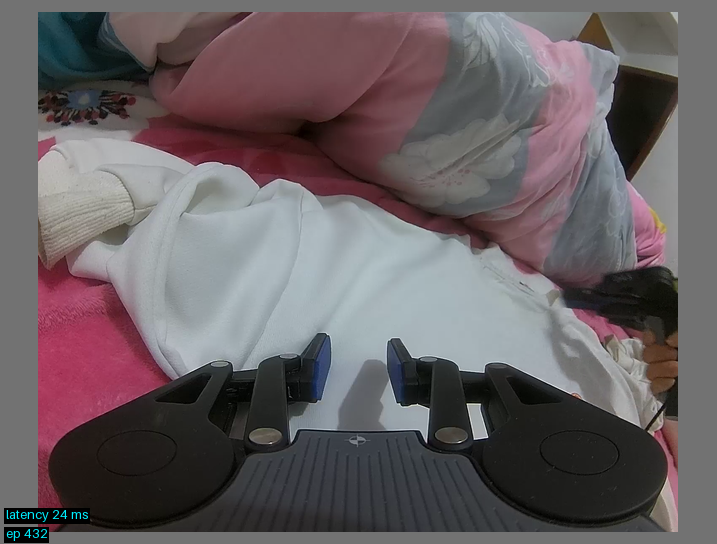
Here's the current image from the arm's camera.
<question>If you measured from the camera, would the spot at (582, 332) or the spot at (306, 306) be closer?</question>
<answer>The spot at (306, 306).</answer>
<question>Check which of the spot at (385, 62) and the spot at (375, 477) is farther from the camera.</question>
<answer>The spot at (385, 62).</answer>
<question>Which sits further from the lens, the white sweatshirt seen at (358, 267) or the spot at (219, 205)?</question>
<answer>The white sweatshirt seen at (358, 267).</answer>
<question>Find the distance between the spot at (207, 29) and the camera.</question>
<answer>Around 167 mm.</answer>
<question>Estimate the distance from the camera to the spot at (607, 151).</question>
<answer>Around 349 mm.</answer>
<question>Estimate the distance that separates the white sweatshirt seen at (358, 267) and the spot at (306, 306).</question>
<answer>Around 58 mm.</answer>
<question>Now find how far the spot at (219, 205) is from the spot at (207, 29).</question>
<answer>Around 162 mm.</answer>
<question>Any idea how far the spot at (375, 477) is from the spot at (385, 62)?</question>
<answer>Around 229 mm.</answer>
